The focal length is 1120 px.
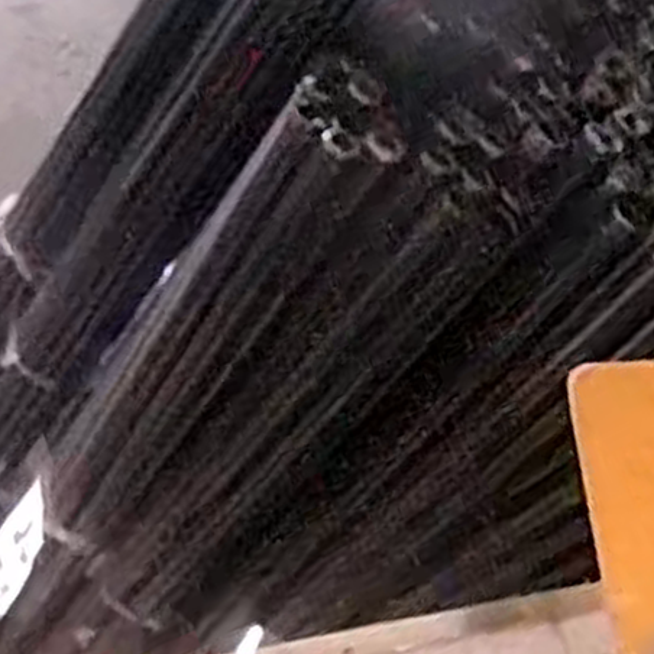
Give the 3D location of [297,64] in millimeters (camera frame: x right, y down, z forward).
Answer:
(-19, -166, 695)

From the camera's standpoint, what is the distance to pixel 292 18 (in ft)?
2.241

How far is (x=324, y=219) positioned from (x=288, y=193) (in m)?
0.028

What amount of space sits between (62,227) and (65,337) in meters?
0.093

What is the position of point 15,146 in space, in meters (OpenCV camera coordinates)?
(-0.404, -0.235, 1.455)

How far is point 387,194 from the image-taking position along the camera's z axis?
65.7 cm

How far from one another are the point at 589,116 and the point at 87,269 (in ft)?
1.464

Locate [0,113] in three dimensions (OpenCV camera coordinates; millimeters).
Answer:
(-443, -291, 1519)

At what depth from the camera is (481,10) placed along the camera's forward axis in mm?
679

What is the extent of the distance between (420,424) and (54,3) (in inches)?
43.49

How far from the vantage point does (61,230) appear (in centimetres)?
95.7

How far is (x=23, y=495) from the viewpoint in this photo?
0.988m

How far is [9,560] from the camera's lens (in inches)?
39.01

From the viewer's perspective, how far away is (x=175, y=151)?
0.805m

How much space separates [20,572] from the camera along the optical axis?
983 millimetres

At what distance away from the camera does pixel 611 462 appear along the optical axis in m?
0.367
